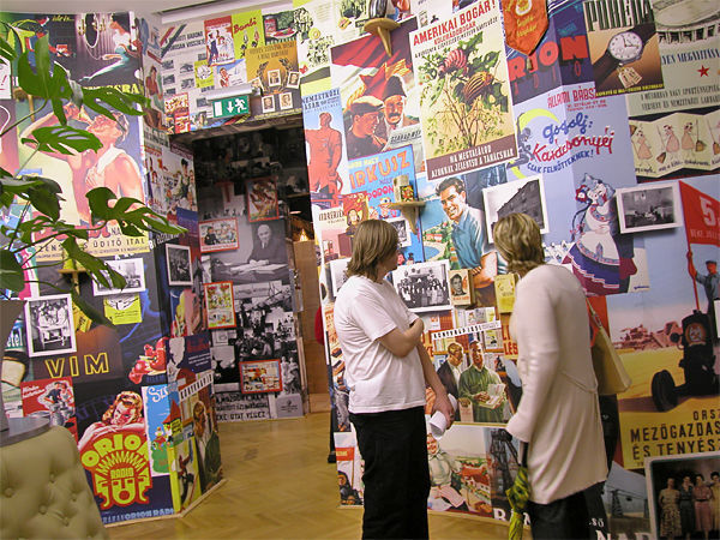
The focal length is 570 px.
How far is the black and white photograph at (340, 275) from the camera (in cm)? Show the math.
Endpoints: (330, 261), (333, 298)
True span ≈ 27.5 cm
Span in pixels = √((333 - 330)² + (298 - 261)²) = 37 px
Depth = focal length · true span / span in pixels = 570 · 27.5 / 37 = 423.6 cm
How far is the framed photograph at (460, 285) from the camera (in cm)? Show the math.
Endpoints: (459, 269), (462, 306)
True span ≈ 23.7 cm
Span in pixels = √((462 - 459)² + (306 - 269)²) = 37 px
Depth = focal length · true span / span in pixels = 570 · 23.7 / 37 = 365.1 cm
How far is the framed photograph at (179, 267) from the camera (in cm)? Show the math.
Endpoints: (178, 244), (180, 286)
True span ≈ 35.2 cm
Span in pixels = √((180 - 178)² + (286 - 244)²) = 42 px
Depth = focal length · true span / span in pixels = 570 · 35.2 / 42 = 477.7 cm
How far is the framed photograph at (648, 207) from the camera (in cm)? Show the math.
Endpoints: (617, 211), (680, 203)
True span ≈ 32.8 cm
Span in pixels = √((680 - 617)² + (211 - 203)²) = 64 px
Depth = focal length · true span / span in pixels = 570 · 32.8 / 64 = 292.1 cm
